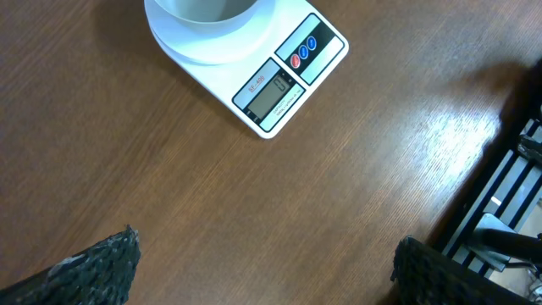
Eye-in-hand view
Query: For pixel (410, 266) and pixel (241, 120), which is farther from the camera?
Result: Pixel (241, 120)
Query: Distance of pixel (241, 120) relative to pixel (384, 138)?
Result: Approximately 6.8 inches
Query: How far is pixel (404, 144) from where the picture was taken?
Result: Approximately 13.0 inches
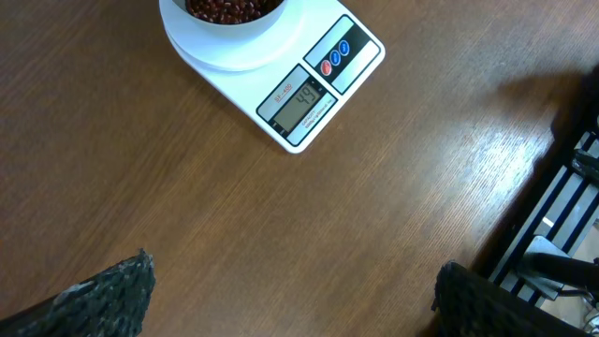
Query: Distance of pixel (30, 122) relative to pixel (430, 51)?
Result: Approximately 17.2 inches
Query: How far is pixel (54, 215) from where the picture was taken?
Result: Approximately 12.0 inches
